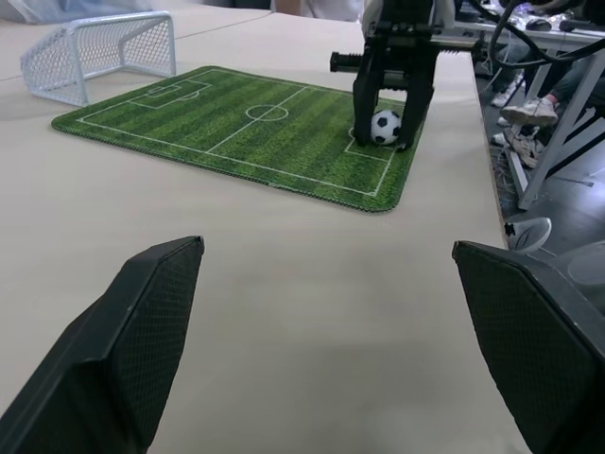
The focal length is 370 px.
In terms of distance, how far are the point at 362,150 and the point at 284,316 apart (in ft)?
0.489

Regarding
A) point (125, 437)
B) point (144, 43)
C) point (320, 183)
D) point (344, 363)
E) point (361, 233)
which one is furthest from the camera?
point (144, 43)

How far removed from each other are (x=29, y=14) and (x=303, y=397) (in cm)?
63.5

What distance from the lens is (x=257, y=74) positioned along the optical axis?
14.91 inches

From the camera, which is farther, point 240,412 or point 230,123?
point 230,123

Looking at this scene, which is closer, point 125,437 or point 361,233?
point 125,437

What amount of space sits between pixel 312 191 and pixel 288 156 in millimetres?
42

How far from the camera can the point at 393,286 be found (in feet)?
0.479

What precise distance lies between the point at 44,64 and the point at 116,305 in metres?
0.279

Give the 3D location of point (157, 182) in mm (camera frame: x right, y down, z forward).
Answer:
(-77, -25, 197)

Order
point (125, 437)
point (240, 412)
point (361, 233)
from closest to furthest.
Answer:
1. point (125, 437)
2. point (240, 412)
3. point (361, 233)

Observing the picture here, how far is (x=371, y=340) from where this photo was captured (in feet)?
0.408

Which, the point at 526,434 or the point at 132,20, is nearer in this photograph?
the point at 526,434

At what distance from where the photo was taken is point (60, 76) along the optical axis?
0.280m

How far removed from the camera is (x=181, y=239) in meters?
0.097

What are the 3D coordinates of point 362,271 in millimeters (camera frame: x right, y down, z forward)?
(24, 18, 152)

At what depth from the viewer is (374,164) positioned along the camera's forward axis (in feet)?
0.757

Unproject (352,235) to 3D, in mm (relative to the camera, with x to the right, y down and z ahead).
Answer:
(23, 3, 172)

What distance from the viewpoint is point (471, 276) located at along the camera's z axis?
9.4cm

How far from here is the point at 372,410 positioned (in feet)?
0.349

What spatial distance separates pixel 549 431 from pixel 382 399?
5.1 cm

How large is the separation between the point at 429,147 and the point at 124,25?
23.9cm

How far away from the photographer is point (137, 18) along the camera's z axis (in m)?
0.274
